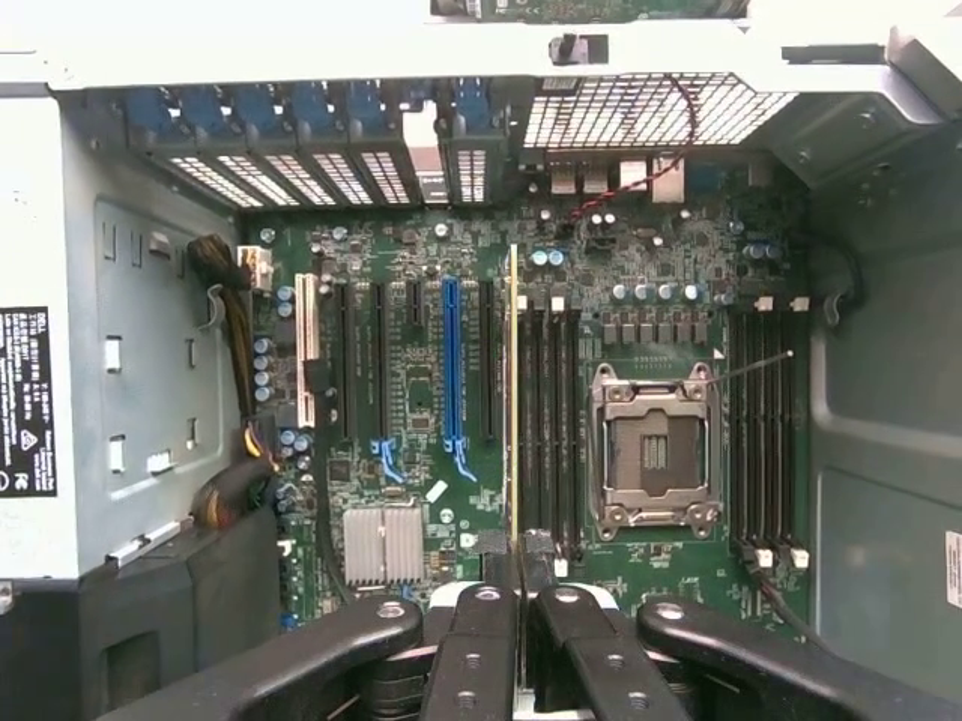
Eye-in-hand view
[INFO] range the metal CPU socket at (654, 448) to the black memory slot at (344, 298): 19.7 cm
